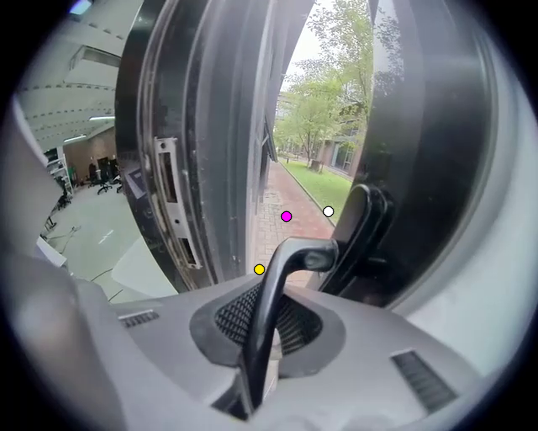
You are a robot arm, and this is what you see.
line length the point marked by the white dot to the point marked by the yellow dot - 7.4 feet
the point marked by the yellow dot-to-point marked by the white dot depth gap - 4.9 feet
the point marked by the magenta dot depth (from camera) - 8.2 feet
